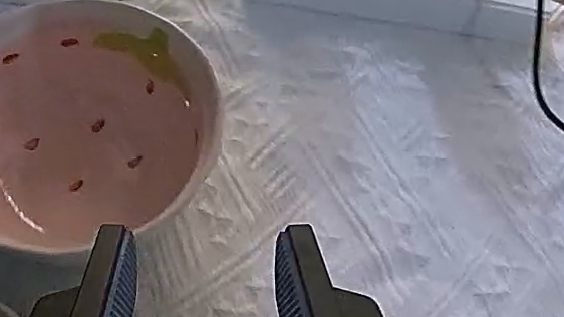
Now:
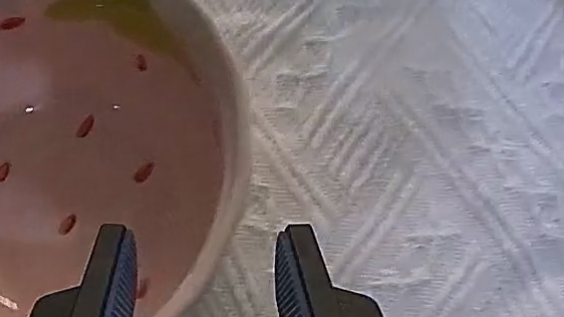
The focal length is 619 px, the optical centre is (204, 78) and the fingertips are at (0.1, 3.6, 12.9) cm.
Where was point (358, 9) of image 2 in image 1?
[295, 88]
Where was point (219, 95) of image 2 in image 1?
[204, 119]
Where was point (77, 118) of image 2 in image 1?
[96, 117]
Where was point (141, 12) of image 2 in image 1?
[160, 53]
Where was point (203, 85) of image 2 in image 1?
[193, 111]
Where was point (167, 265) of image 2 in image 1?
[138, 223]
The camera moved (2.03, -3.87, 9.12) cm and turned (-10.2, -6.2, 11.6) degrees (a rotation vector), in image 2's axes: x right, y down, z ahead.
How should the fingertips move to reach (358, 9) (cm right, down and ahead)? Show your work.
In image 1: (295, 88)
Lens distortion: small
With the camera's turn undone = (295, 88) rotated by (10.2, 6.2, -11.6) degrees = (355, -50)
Shift in y = -50 − 9 = -59 px
Pixels from centre = -50 − 78 = -128 px
Depth = (focal length × move down − pixels from centre × move ahead) ÷ shift = (619 × (-3.87) − (-128) × 9.12) ÷ (-59) = (-2395.53 − (-1167.36)) ÷ (-59) = -1228.17 ÷ (-59) = 20.8 cm
Right of the camera = (x − centre x) × depth ÷ focal length = (358 − 204) × 20.8 ÷ 619 = 5.2 cm
Down from the camera = (y − centre y) × depth ÷ focal length = (9 − 78) × 20.8 ÷ 619 = -2.3 cm
Offset = (right, down, depth) − fingertips = (5.2, -2.3, 20.8) − (0.1, 3.6, 12.9) = (5.1, -5.9, 7.9) cm
Between the fingers? no
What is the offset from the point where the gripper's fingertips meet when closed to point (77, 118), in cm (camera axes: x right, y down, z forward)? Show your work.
In image 1: (96, 117)
Lens distortion: small
With the camera's turn undone = (96, 117) rotated by (10.2, 6.2, -11.6) degrees = (162, 21)
Shift in y = 21 − 118 = -97 px
Pixels from centre = 21 − 78 = -57 px
Depth = (focal length × move down − pixels from centre × move ahead) ÷ shift = (619 × (-3.87) − (-57) × 9.12) ÷ (-97) = (-2395.53 − (-519.84)) ÷ (-97) = -1875.69 ÷ (-97) = 19.3 cm
Right of the camera = (x − centre x) × depth ÷ focal length = (77 − 204) × 19.3 ÷ 619 = -4.0 cm
Down from the camera = (y − centre y) × depth ÷ focal length = (118 − 78) × 19.3 ÷ 619 = 1.2 cm
Offset = (right, down, depth) − fingertips = (-4.0, 1.2, 19.3) − (0.1, 3.6, 12.9) = (-4.1, -2.4, 6.4) cm
Between the fingers? no
